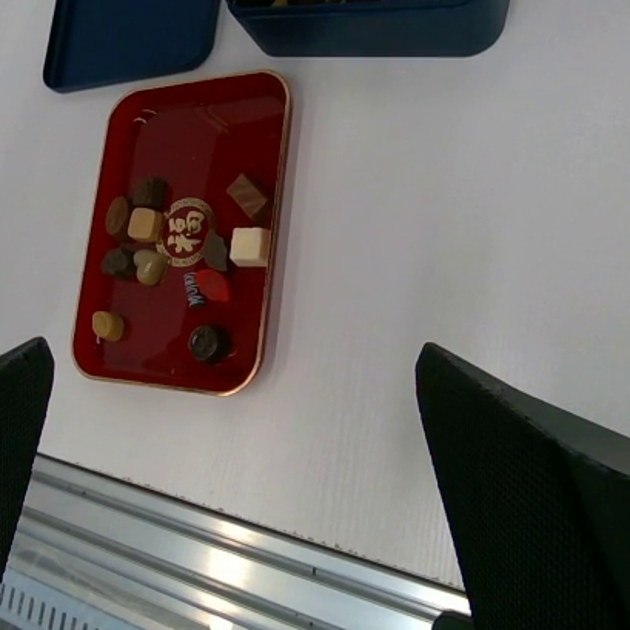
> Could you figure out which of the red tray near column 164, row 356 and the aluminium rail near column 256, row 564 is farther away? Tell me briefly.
It's the red tray.
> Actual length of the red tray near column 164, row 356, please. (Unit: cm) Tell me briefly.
About 23.9 centimetres.
